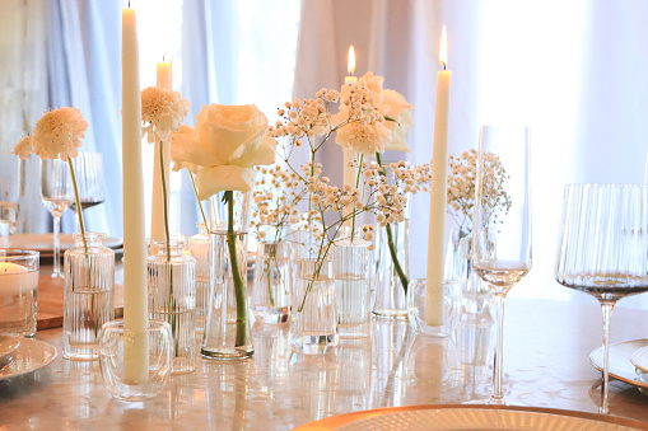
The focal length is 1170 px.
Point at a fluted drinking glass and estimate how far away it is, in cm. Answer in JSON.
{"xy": [500, 223], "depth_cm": 100.1}
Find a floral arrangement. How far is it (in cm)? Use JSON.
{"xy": [227, 168], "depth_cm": 108.0}
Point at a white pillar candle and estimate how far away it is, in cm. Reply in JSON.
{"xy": [134, 212], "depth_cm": 100.3}
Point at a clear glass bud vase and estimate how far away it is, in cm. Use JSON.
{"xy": [228, 281], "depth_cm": 112.1}
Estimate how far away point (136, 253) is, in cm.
100.7
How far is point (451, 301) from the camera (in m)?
1.199
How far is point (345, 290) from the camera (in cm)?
123.4
